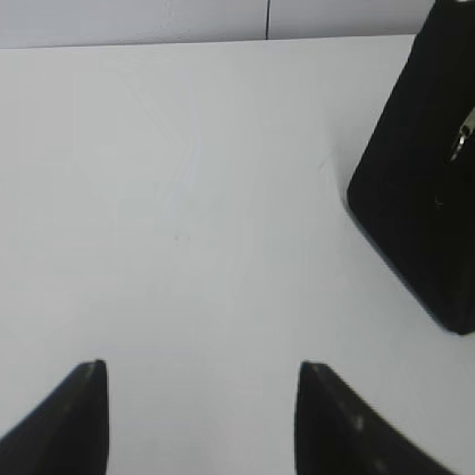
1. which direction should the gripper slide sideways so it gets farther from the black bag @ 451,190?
left
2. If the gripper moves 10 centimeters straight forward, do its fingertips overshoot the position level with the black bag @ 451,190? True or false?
false
